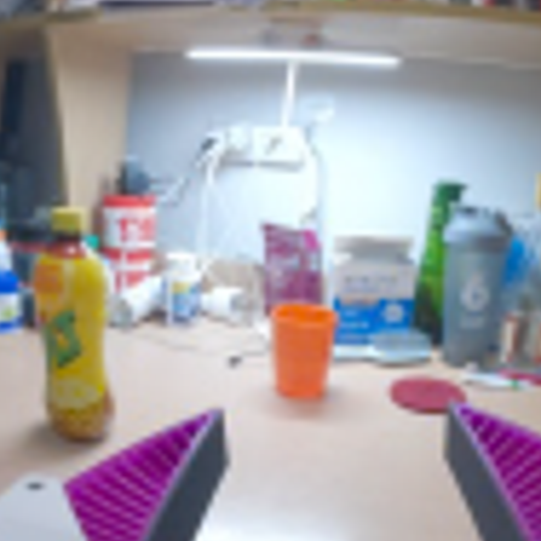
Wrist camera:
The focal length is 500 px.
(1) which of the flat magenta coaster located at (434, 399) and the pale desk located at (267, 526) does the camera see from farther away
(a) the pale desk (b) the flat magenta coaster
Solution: (b) the flat magenta coaster
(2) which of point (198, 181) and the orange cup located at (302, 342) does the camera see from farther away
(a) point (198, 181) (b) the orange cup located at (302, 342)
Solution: (a) point (198, 181)
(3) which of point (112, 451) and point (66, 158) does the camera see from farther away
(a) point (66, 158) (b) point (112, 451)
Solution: (a) point (66, 158)
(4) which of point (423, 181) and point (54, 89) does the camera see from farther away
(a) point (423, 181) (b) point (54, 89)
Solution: (a) point (423, 181)
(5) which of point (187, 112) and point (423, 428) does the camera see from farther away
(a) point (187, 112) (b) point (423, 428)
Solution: (a) point (187, 112)
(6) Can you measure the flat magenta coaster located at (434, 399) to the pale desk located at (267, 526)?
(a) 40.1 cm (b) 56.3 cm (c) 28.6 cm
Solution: (c) 28.6 cm
